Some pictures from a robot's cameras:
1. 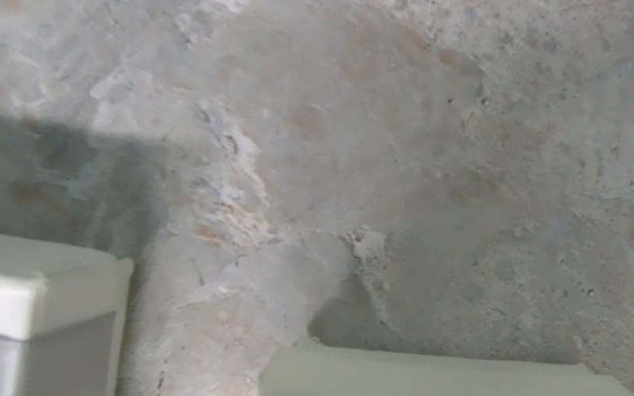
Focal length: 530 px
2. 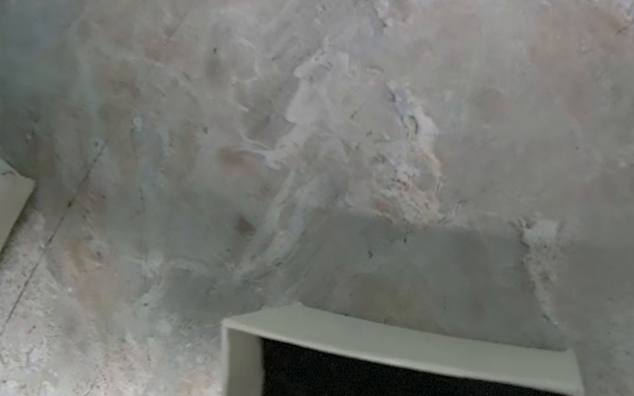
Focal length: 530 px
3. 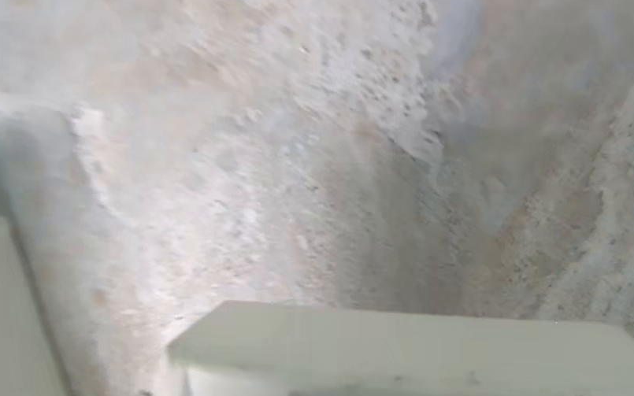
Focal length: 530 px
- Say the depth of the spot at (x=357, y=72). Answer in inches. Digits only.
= 5.1
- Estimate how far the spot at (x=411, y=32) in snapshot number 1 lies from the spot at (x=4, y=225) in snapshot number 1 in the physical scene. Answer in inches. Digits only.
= 4.3
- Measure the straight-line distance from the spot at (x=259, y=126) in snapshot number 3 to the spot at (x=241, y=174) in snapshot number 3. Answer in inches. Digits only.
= 0.5
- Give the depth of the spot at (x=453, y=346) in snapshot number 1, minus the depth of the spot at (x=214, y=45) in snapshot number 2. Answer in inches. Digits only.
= -1.2
